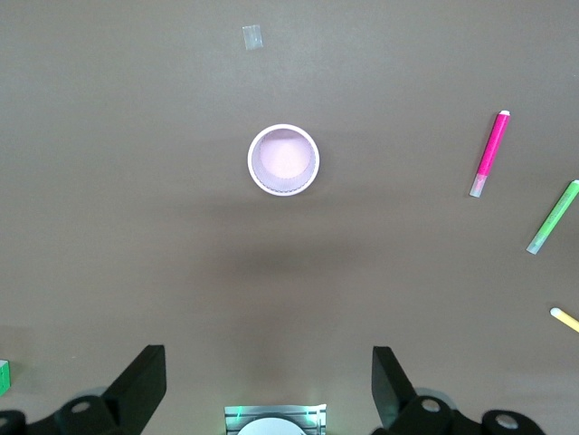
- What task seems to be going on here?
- Probably putting pens into a cup
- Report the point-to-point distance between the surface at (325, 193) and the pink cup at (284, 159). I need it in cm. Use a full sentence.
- The surface at (325, 193) and the pink cup at (284, 159) sit about 8.3 centimeters from each other.
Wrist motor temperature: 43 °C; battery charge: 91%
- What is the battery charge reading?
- 91%
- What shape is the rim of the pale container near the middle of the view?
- Round
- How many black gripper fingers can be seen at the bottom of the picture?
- Two
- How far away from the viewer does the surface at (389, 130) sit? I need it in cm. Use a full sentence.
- From the viewpoint of this photo, the surface at (389, 130) is 52.2 centimeters away.
